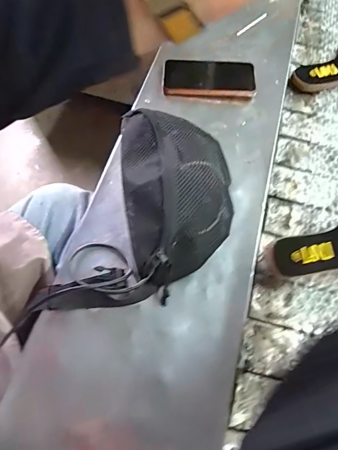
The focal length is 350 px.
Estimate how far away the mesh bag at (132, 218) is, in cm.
46.0
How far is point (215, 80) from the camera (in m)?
0.614
